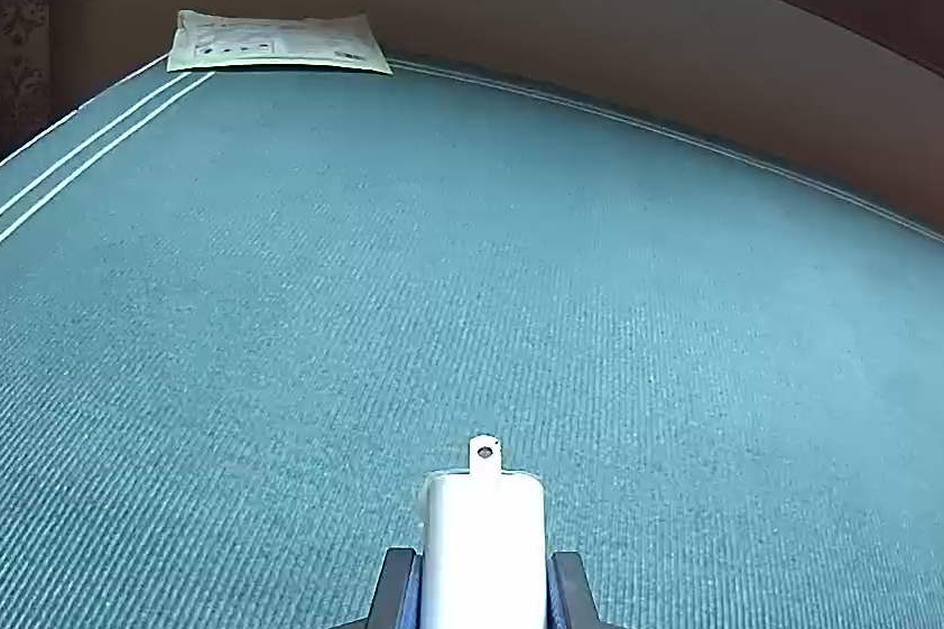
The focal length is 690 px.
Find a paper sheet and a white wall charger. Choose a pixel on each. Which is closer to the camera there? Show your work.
Paper sheet: at (279, 43), depth ≈ 41.0 cm
White wall charger: at (482, 618), depth ≈ 10.5 cm
Depths: 10.5 < 41.0
Answer: white wall charger
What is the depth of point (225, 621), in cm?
14.0
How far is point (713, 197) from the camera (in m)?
0.379
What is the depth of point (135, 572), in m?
0.141
